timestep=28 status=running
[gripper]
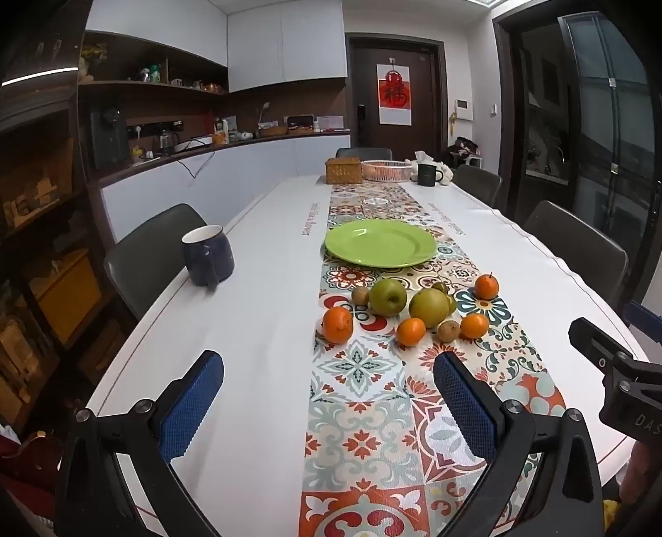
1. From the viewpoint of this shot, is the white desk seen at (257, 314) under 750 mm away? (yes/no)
yes
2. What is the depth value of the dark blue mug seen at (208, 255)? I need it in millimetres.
366 mm
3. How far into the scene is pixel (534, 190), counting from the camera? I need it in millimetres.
1666 mm
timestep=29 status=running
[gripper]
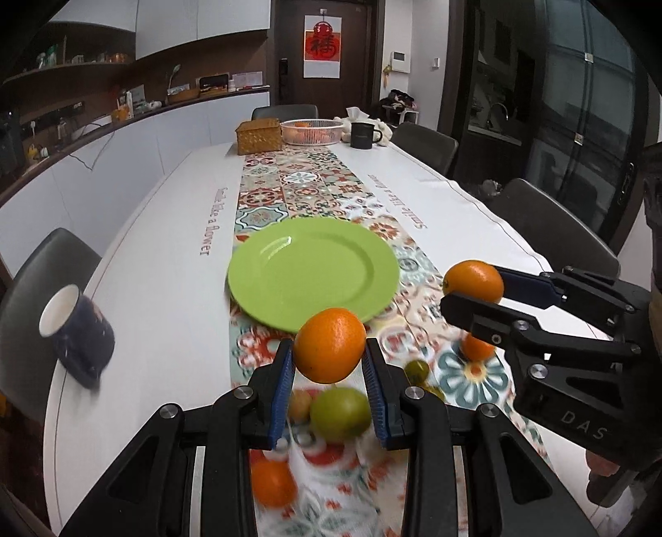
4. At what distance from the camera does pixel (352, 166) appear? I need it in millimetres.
689 mm
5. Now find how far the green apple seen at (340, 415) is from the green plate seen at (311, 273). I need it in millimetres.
200 mm
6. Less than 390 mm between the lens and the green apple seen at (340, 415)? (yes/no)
yes
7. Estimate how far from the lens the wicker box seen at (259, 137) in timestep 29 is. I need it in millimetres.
766 mm
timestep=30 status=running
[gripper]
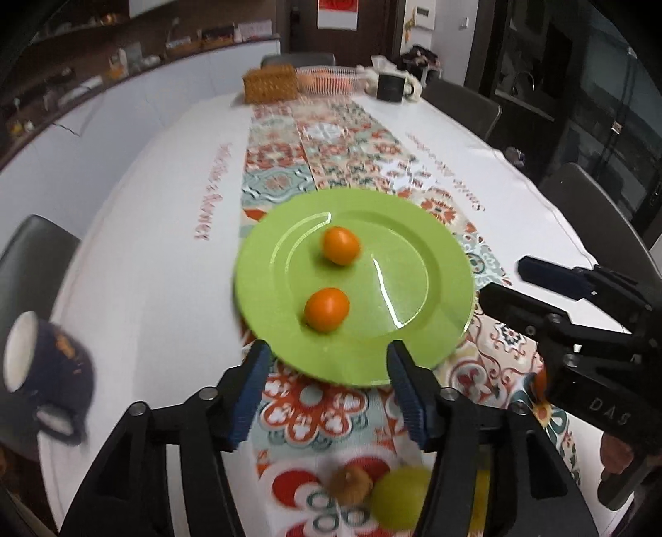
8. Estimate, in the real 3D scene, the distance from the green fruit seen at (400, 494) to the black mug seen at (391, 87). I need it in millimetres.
878 mm
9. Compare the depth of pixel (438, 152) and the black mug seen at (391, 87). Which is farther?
the black mug seen at (391, 87)
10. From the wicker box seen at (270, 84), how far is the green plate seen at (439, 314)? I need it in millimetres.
735 mm
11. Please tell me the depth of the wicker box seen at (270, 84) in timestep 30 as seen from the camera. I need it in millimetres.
580 mm
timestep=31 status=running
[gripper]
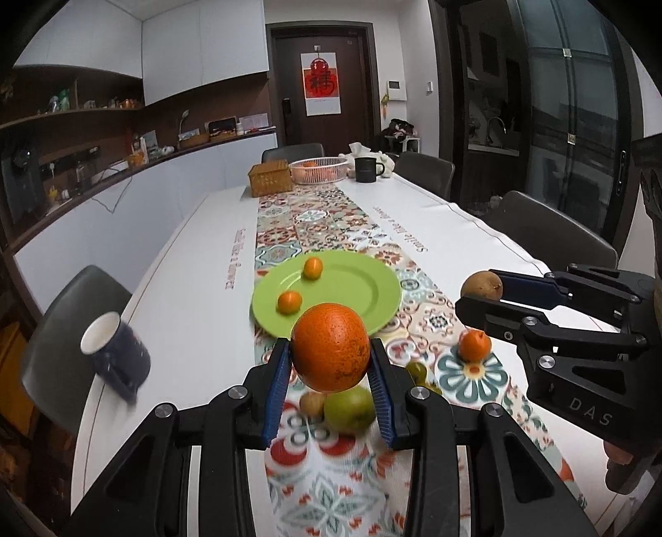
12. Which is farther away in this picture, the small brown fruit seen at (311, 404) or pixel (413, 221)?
pixel (413, 221)
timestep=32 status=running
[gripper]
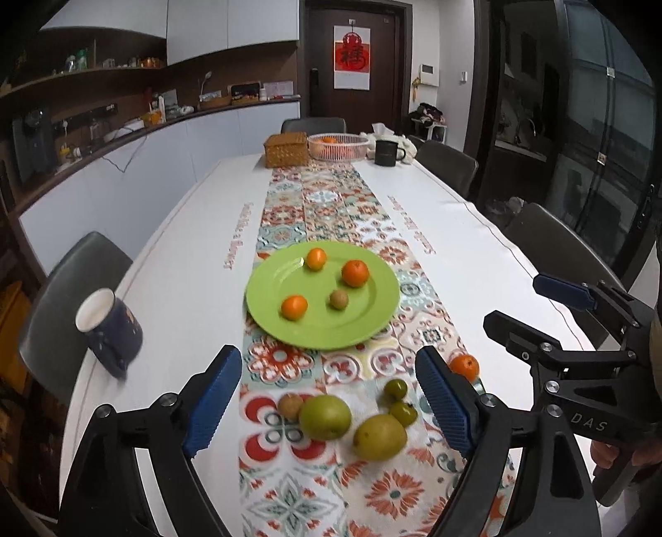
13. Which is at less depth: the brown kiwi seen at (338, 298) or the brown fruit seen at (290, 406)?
the brown fruit
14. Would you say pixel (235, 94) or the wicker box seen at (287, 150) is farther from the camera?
pixel (235, 94)
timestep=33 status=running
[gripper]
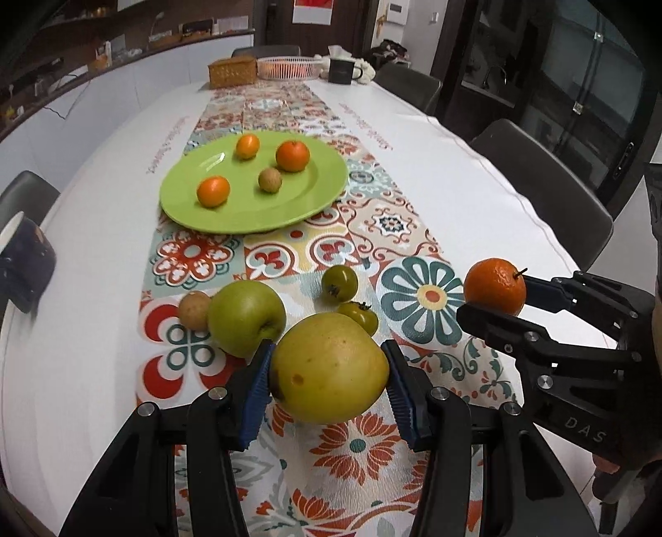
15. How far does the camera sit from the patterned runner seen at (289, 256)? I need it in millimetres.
217 mm
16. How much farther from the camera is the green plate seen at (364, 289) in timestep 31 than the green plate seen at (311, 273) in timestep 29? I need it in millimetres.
57 mm
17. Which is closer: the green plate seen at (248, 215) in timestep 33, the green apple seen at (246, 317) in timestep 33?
the green apple
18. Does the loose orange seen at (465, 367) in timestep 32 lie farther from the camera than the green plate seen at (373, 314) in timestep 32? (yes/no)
no
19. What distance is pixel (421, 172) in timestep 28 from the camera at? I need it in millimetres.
1019 mm
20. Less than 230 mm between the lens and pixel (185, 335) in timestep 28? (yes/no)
no
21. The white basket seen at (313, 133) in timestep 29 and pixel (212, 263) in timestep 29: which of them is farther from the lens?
the white basket seen at (313, 133) in timestep 29
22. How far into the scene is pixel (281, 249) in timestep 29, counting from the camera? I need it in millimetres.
363 mm
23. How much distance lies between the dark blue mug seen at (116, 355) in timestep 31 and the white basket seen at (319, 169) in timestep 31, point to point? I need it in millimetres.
897 mm
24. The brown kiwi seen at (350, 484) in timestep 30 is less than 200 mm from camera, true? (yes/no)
yes
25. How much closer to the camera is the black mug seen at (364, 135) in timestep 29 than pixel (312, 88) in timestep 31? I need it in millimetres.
1117 mm
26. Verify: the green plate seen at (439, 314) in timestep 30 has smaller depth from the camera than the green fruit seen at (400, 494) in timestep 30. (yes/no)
no
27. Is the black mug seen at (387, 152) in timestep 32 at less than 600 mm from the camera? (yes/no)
no
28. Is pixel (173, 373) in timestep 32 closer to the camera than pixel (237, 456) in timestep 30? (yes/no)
no
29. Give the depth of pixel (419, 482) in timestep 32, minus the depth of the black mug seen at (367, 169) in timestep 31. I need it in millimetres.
-756 mm
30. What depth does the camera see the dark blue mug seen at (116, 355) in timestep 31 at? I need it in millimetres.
215 mm
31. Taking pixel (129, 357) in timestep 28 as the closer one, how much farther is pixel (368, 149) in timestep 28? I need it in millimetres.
1241 mm
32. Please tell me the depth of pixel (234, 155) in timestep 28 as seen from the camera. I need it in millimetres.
1691 mm
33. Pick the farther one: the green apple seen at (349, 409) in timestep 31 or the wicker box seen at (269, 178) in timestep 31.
the wicker box
